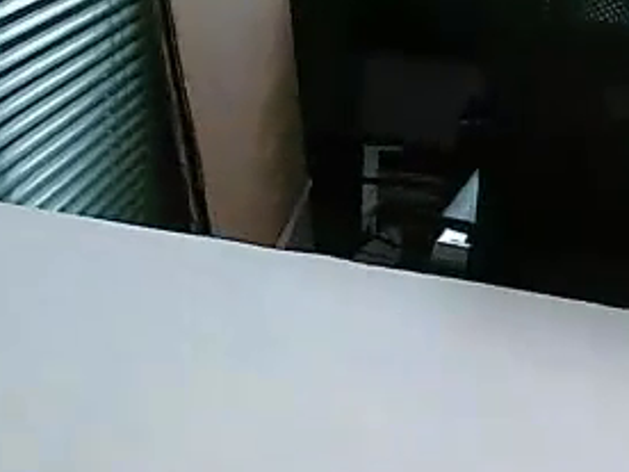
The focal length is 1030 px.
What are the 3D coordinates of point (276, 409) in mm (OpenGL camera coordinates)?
(-15, -71, -421)

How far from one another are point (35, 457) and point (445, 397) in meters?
0.16

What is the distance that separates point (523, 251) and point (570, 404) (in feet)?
0.93

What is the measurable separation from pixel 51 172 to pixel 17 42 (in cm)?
12.7

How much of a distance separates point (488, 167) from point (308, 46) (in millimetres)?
815

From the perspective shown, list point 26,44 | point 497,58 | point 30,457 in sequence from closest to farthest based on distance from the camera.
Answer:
1. point 30,457
2. point 497,58
3. point 26,44

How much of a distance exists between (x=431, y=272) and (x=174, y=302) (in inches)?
12.17

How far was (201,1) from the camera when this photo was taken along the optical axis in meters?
1.05

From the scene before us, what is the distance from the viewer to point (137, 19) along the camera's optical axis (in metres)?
1.10

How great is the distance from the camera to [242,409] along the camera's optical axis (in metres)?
0.42

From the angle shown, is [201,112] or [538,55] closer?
[538,55]

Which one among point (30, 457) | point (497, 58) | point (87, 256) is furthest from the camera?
point (497, 58)

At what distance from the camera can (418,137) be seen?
64.59 inches

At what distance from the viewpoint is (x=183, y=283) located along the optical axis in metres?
0.50

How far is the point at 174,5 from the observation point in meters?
0.99

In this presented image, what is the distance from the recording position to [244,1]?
1.19 metres

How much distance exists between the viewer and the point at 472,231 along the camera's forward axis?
73.1 cm

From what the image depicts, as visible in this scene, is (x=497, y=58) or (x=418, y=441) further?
(x=497, y=58)

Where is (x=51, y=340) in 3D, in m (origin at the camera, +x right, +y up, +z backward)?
(-0.112, -0.046, -0.459)

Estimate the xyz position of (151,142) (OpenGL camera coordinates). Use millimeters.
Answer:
(-177, 102, -1179)

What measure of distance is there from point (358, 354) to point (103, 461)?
0.396ft

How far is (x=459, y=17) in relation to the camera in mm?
1538
